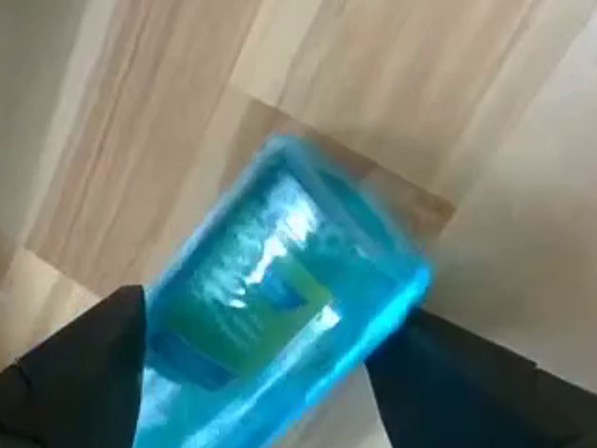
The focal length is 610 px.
Query: What distance is the point at (231, 270) from the camera at?
(A) 0.092 metres
(B) 0.179 metres
Result: A
Query: What distance is the point at (427, 441) from the camera at?
(A) 0.166 metres
(B) 0.046 metres
(C) 0.088 metres
Result: C
Query: What distance is the point at (450, 267) from the camera at?
(A) 0.155 metres
(B) 0.230 metres
(C) 0.104 metres
(D) 0.343 metres
Result: C
Query: What distance is the point at (234, 383) from the camera at?
(A) 0.094 metres
(B) 0.054 metres
(C) 0.164 metres
(D) 0.286 metres
Result: A
